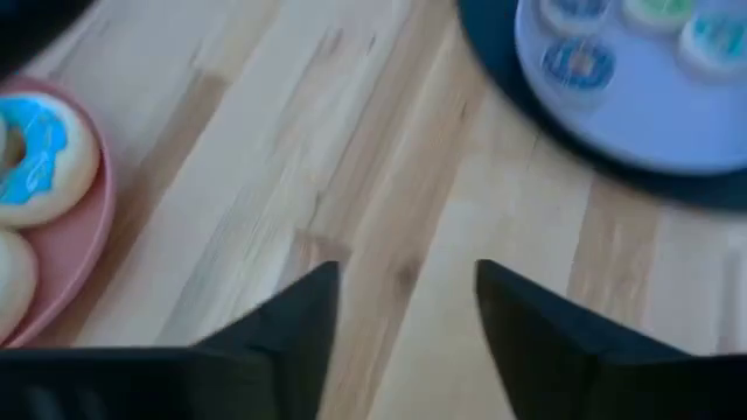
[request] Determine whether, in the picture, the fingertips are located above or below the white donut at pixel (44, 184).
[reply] below
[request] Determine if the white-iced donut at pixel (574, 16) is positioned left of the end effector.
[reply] no
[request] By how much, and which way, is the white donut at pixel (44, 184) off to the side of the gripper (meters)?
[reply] left: 0.200 m
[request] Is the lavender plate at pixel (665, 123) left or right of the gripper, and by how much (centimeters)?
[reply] right: 19.0 cm
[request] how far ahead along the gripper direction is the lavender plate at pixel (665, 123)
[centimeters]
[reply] 17.0 cm
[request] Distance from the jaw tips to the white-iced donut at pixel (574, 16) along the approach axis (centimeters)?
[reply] 20.9 cm
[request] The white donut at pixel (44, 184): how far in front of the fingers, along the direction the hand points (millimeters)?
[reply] 110 mm
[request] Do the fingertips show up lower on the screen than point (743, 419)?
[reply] no
